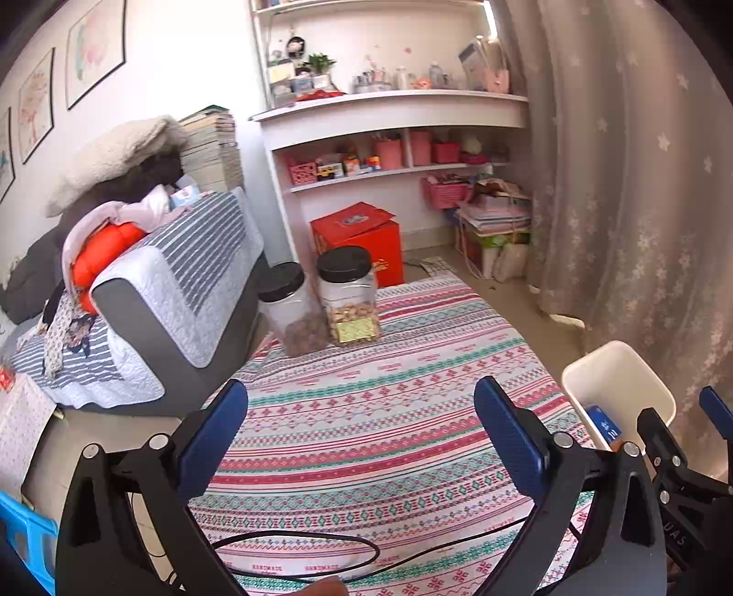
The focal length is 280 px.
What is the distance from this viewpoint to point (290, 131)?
71.8cm

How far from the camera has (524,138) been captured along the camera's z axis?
852 mm

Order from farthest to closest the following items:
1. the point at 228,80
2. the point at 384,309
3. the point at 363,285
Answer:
the point at 228,80, the point at 384,309, the point at 363,285

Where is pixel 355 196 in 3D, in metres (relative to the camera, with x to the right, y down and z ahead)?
(-0.029, -0.501, 1.265)

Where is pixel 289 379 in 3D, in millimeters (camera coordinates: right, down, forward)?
(-134, 142, 499)

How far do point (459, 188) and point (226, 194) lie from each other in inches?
37.48

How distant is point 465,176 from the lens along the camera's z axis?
3.995 feet

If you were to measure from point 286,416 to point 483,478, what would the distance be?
0.319 metres

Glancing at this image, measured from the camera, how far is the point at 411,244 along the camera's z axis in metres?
1.435

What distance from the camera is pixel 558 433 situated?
0.212 feet

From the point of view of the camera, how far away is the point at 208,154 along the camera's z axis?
0.818 metres

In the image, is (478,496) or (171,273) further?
(171,273)

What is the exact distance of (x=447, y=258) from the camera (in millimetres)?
1320

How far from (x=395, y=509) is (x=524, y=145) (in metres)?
1.244

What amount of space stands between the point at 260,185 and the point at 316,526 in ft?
4.129

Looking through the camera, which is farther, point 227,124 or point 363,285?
point 227,124

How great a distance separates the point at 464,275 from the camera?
3.884 ft
